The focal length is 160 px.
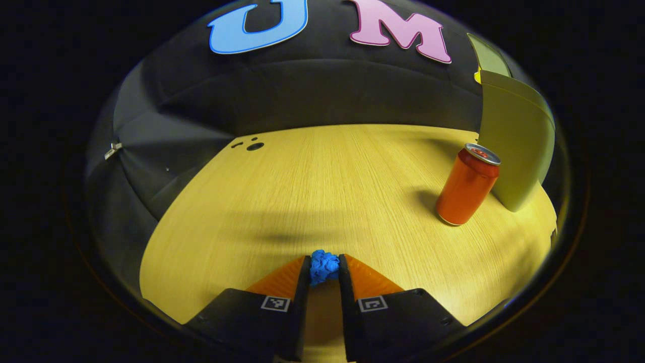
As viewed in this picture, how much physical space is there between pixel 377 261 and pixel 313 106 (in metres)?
0.47

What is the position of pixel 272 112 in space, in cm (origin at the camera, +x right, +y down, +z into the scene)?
(-15.4, -25.7, 43.5)

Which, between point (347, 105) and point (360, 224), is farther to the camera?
point (347, 105)

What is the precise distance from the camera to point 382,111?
452 millimetres

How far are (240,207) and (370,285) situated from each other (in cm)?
22.0

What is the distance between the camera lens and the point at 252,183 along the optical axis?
280 mm

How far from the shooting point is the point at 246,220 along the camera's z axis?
207 millimetres

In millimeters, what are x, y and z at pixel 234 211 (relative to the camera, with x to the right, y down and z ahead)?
(-138, 45, 221)

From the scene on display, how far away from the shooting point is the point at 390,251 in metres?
0.16

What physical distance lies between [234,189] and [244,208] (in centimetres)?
6.8

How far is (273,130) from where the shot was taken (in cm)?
49.3

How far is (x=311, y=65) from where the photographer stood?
32.1 centimetres

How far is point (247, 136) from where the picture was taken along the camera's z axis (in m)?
0.52

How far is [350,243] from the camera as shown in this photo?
0.17 meters

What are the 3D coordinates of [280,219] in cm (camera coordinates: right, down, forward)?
(-5.7, 5.1, 20.7)

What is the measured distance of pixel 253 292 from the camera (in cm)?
6.4

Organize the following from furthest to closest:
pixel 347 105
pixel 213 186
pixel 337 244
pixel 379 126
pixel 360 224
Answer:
1. pixel 379 126
2. pixel 347 105
3. pixel 213 186
4. pixel 360 224
5. pixel 337 244

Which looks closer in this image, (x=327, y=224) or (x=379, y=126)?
(x=327, y=224)

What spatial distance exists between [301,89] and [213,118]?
12.03 inches

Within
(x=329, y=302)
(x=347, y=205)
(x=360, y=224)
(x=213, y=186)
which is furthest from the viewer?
(x=213, y=186)

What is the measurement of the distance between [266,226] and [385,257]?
0.15 metres

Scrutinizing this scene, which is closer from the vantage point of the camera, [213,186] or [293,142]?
[213,186]

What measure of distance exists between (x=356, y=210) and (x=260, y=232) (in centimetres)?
13.1
